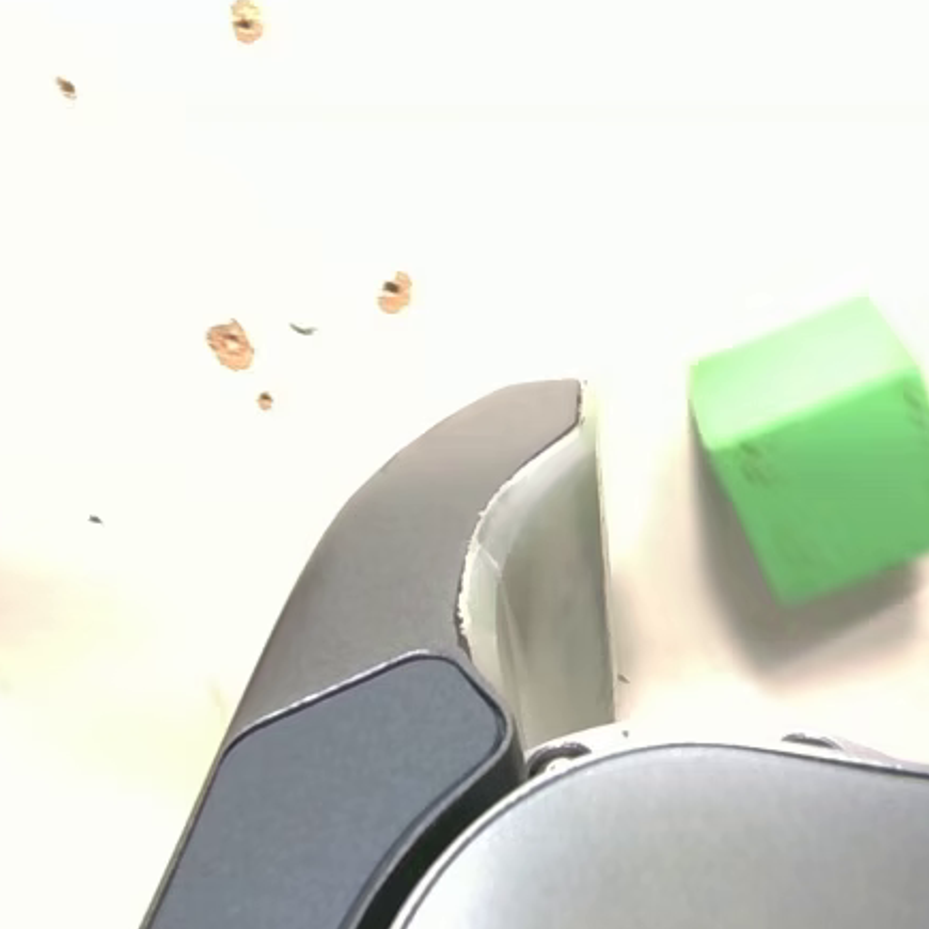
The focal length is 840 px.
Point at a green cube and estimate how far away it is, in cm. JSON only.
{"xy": [816, 426], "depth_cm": 14.9}
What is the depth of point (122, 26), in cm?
15.1
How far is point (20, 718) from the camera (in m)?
0.241
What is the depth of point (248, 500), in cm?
20.2
